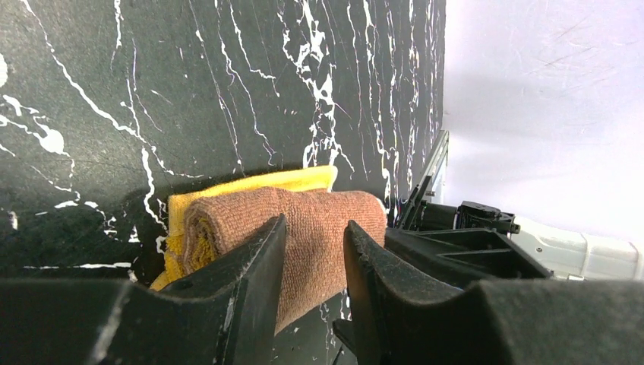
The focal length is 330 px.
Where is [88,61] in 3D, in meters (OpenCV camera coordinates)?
(-0.070, -0.038, 0.099)

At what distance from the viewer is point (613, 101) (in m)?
0.583

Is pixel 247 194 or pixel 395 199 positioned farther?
pixel 395 199

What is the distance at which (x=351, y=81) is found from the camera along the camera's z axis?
271 mm

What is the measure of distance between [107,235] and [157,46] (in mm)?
69

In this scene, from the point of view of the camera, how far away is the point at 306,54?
8.08 inches

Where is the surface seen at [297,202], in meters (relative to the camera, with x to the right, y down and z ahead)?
(-0.009, 0.008, 0.152)

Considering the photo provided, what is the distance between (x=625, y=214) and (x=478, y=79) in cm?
41.4

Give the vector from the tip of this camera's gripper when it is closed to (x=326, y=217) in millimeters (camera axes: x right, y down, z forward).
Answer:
(7, -4, 11)

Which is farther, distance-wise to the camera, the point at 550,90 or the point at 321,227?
the point at 550,90

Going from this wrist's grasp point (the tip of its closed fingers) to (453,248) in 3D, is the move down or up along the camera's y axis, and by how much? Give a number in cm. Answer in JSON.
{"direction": "down", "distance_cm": 2.3}

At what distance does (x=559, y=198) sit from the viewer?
2.358 feet

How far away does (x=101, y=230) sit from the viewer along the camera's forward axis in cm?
10.9

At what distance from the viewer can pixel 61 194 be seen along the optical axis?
0.097 m

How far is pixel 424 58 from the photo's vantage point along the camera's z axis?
49.3cm

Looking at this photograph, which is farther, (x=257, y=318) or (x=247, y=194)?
(x=247, y=194)

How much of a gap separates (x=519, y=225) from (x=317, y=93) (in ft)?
1.292

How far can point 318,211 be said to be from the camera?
0.158m

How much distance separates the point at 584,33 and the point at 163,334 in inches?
29.59

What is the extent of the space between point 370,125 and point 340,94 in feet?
0.254

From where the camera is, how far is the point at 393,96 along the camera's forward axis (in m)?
0.376

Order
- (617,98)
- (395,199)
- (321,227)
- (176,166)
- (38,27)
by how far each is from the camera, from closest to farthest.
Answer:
(38,27)
(176,166)
(321,227)
(395,199)
(617,98)

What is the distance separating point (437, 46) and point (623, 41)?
11.90 inches

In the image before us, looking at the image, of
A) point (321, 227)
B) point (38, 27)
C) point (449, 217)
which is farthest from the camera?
point (449, 217)

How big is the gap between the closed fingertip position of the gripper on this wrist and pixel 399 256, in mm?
76

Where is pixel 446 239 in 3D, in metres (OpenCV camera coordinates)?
(0.088, 0.036, 0.222)

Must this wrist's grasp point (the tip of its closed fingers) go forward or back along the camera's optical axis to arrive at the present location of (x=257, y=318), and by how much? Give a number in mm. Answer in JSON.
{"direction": "back", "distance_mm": 49}
